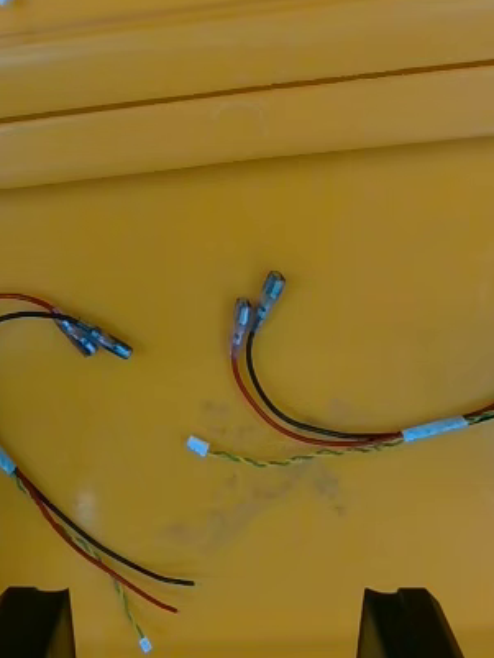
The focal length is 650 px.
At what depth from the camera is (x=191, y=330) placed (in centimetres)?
23.5

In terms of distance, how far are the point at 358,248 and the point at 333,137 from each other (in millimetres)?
82

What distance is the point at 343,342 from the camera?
9.33 inches

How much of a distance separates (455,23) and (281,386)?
14.4 centimetres

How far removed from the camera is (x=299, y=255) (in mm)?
223

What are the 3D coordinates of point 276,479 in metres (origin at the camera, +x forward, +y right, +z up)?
(0.264, 0.012, -0.060)

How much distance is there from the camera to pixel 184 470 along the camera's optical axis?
262mm

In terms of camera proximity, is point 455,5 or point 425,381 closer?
point 455,5

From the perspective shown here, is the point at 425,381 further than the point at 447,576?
No

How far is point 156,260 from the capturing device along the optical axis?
0.733ft

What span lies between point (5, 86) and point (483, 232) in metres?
0.157

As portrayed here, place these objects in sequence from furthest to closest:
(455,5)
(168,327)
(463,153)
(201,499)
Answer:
(201,499) > (168,327) > (463,153) > (455,5)

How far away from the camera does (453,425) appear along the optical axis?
0.249 meters

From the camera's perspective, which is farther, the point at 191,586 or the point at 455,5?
the point at 191,586

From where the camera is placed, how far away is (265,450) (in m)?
0.257

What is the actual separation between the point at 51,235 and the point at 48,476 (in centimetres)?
10.3

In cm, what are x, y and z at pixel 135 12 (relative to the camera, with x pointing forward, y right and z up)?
(18.9, -3.4, 9.6)

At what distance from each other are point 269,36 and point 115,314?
0.125 meters

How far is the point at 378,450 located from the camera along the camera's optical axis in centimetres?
25.6

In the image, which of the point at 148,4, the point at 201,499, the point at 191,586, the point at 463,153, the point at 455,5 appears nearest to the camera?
the point at 455,5

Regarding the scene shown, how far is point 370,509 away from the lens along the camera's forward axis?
0.270m

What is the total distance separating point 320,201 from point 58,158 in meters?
0.097

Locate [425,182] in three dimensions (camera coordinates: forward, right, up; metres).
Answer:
(0.212, 0.058, 0.048)
